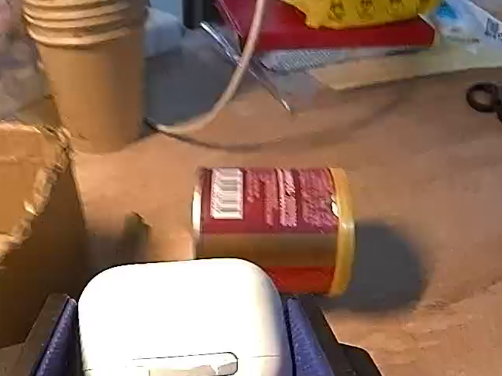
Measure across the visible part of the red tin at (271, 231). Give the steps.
Real size ~ 6.2 cm
Opposite edges: (194, 231), (354, 231)
Size in pixels = 354 - 194 = 160 px
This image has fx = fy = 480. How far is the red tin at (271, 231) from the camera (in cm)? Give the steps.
Distance = focal length * real size / size in pixels = 480 * 6.2 / 160 = 18.6 cm
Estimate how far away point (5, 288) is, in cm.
14.4
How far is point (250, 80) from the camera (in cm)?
36.8
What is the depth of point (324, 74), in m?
0.364
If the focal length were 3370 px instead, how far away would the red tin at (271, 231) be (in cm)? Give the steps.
Distance = focal length * real size / size in pixels = 3370 * 6.2 / 160 = 130.6 cm
